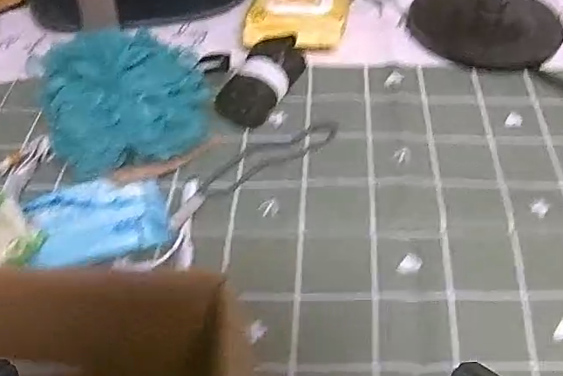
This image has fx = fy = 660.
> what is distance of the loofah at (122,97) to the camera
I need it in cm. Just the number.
43.2
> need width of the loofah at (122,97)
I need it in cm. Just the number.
11.5
